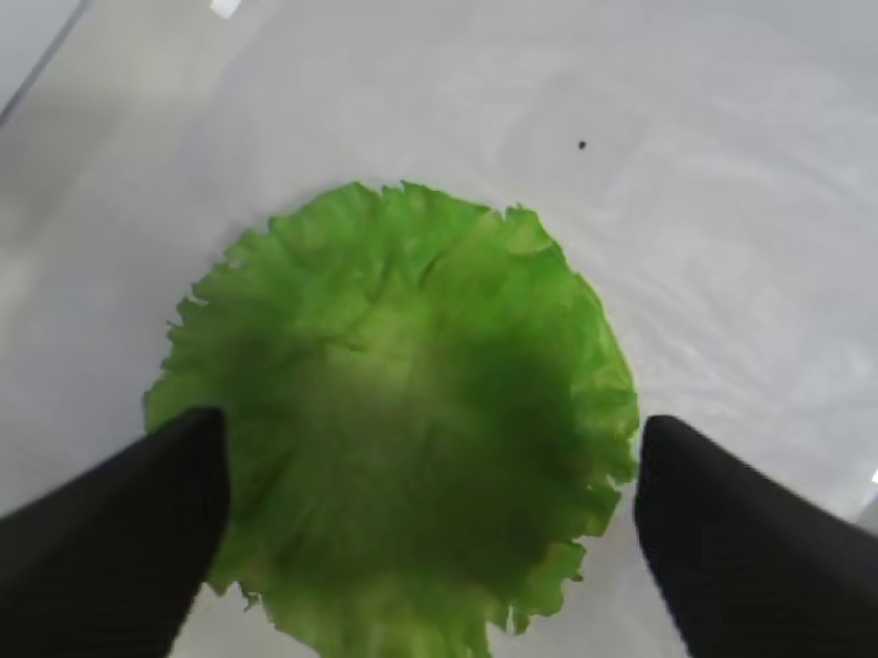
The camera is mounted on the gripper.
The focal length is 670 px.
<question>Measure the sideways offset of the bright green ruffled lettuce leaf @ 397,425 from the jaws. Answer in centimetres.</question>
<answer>left: 1.1 cm</answer>
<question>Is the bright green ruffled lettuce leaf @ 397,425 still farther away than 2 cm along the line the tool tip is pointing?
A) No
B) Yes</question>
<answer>B</answer>
